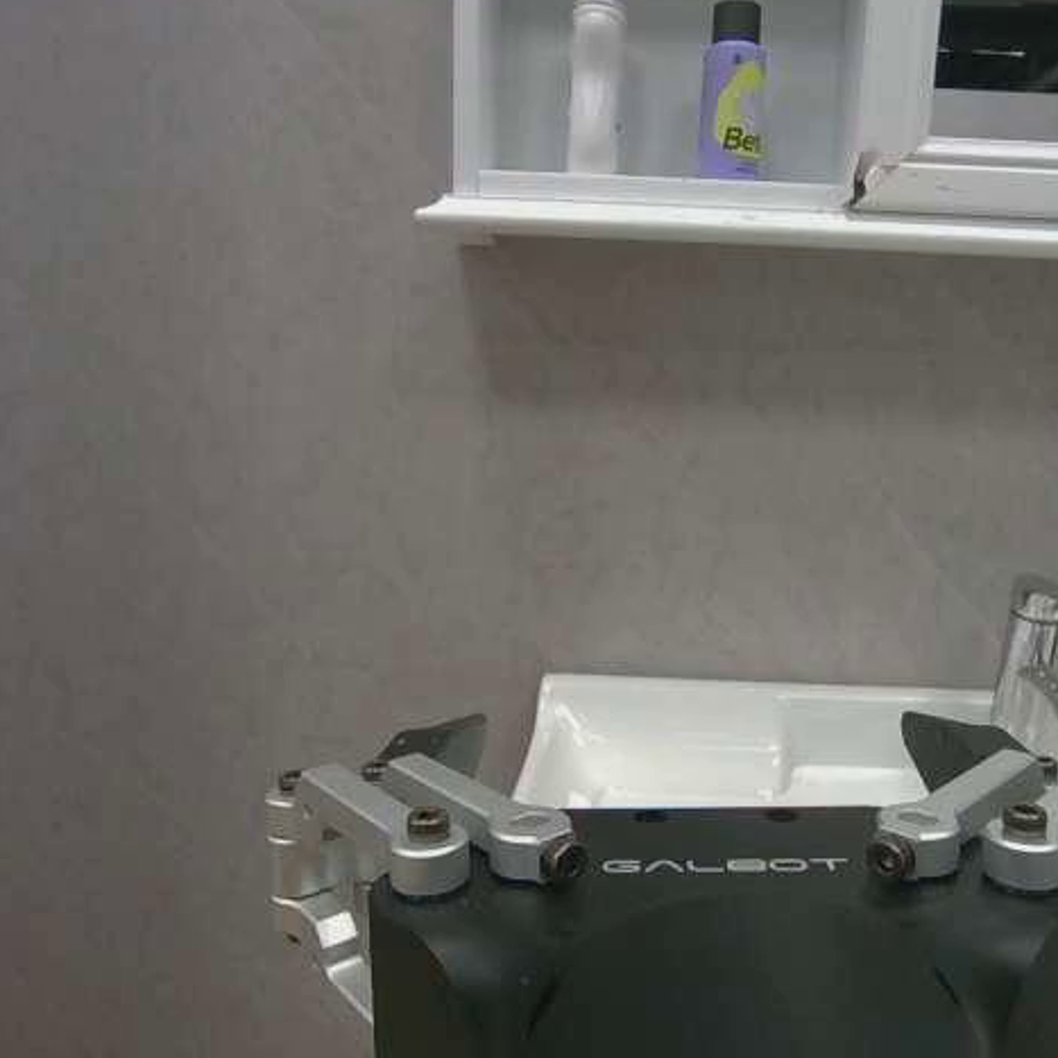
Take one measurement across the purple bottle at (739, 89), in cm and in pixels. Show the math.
Real size ≈ 4.2 cm
Edges: (702, 88), (763, 91)
Size in the image = √((763 - 702)² + (91 - 88)²) = 61 px
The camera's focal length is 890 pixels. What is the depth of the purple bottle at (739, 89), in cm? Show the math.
Distance from the camera = focal length · real size / size in the image = 890 · 4.2 / 61 = 61.3 cm
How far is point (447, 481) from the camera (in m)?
0.76
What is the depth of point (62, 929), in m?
0.86
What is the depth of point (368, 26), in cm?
68.3
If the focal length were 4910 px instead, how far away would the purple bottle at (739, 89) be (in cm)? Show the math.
Distance from the camera = focal length · real size / size in the image = 4910 · 4.2 / 61 = 338.1 cm
